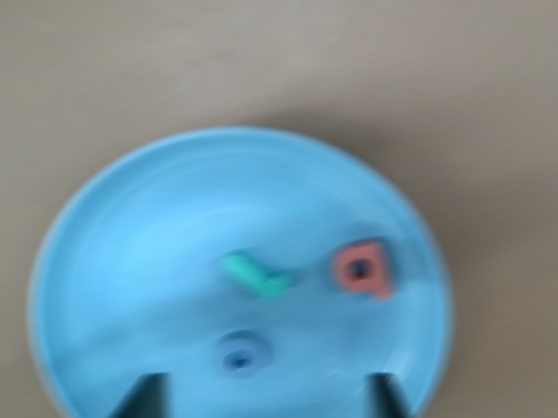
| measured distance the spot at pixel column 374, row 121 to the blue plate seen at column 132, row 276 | 141 millimetres |
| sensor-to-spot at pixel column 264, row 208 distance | 215 millimetres |
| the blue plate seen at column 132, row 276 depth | 224 millimetres |
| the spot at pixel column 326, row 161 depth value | 197 millimetres |
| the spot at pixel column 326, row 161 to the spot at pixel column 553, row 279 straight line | 143 millimetres |
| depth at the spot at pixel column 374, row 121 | 212 millimetres |
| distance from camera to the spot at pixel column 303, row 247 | 220 millimetres |
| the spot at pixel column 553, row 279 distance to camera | 230 millimetres |
